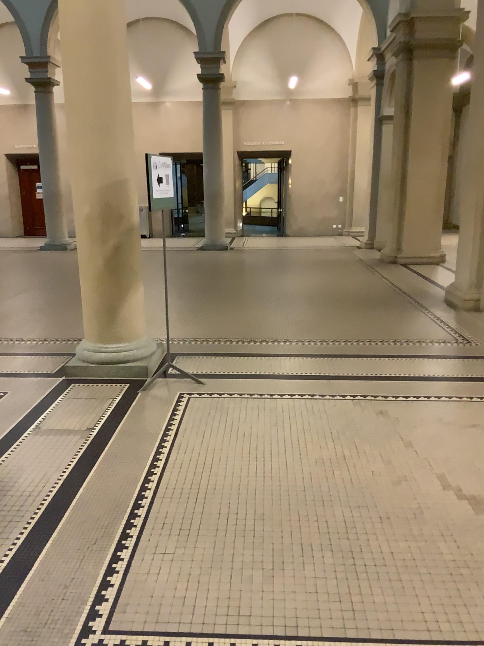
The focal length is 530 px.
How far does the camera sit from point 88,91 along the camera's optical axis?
4.12m

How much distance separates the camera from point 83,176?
4.26 m

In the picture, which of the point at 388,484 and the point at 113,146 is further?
the point at 113,146

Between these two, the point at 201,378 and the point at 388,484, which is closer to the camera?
the point at 388,484

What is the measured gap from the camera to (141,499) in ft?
9.10

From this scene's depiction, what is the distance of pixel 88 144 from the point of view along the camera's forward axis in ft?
13.8

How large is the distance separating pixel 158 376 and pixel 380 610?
278cm

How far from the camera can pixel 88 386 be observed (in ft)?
14.2

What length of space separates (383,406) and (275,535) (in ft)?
5.59

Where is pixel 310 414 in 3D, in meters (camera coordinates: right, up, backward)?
(0.49, -0.69, -3.80)

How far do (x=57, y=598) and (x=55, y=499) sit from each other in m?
0.71

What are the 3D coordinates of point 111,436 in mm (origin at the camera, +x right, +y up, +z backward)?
(-839, -778, -3451)

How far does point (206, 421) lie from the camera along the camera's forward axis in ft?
12.1

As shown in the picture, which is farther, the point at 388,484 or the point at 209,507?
the point at 388,484

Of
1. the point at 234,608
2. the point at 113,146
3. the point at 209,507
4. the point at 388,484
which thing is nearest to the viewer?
the point at 234,608

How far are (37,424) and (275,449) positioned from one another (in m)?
1.64

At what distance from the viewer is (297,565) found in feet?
7.50

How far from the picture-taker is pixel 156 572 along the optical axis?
2.25m

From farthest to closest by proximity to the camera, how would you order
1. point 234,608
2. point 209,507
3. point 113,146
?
1. point 113,146
2. point 209,507
3. point 234,608

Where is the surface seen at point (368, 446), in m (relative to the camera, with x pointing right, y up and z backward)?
(0.79, -0.81, -3.30)

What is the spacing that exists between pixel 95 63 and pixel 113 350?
2310mm

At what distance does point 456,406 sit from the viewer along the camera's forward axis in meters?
3.88

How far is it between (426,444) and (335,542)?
3.86ft
